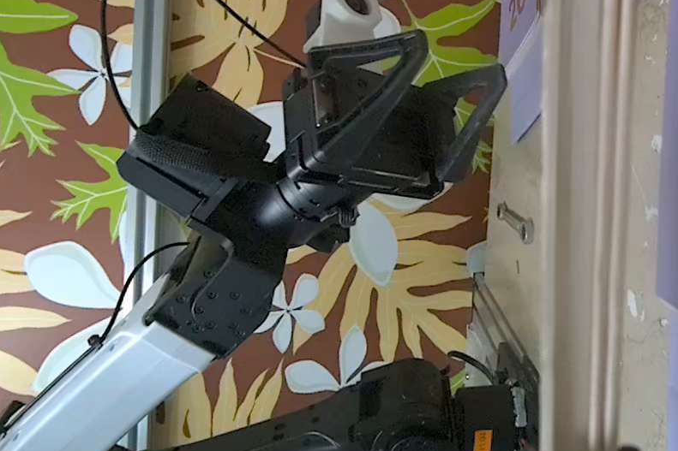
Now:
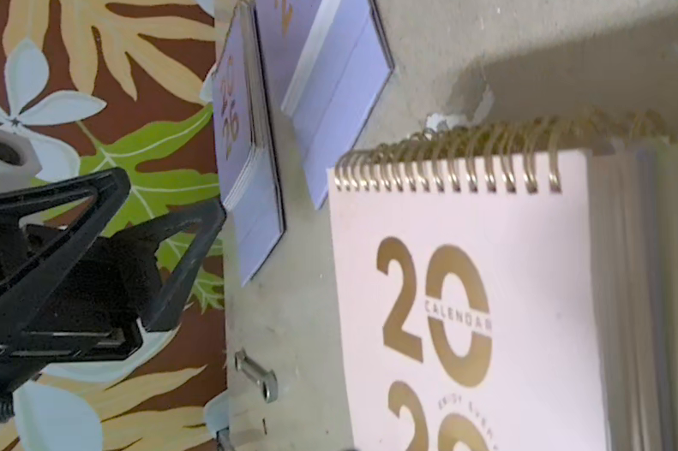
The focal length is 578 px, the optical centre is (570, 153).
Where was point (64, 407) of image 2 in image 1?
[377, 224]
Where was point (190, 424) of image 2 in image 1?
[456, 261]
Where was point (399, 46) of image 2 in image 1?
out of view
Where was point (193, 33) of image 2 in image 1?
out of view
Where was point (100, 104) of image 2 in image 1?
out of view
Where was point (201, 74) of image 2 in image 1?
out of view
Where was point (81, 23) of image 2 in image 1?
out of view
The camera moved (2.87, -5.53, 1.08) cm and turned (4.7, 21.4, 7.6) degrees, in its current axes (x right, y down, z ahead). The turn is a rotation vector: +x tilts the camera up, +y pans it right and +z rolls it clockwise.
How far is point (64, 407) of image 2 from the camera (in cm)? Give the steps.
In image 1: (377, 224)
Lens distortion: small, but non-square pixels can throw off triangulation
Depth by eye ~ 62.2 cm
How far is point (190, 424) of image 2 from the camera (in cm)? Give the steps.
In image 1: (456, 261)
Lens distortion: small, but non-square pixels can throw off triangulation
Depth by eye ~ 69.8 cm
